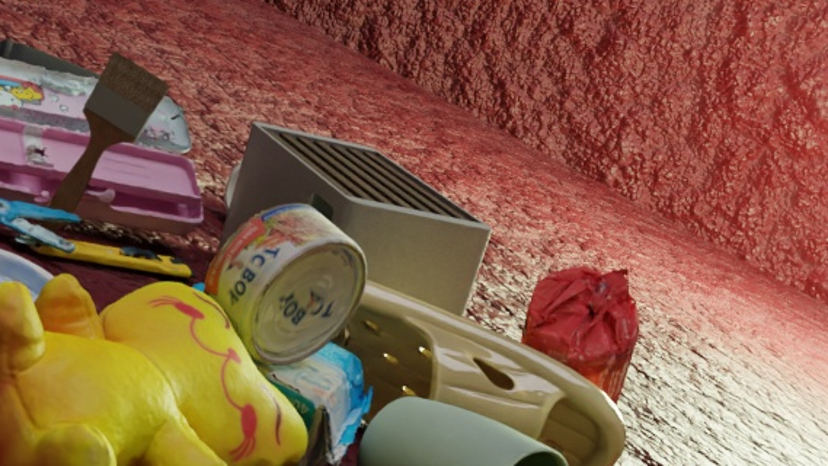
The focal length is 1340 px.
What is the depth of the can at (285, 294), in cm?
74.5
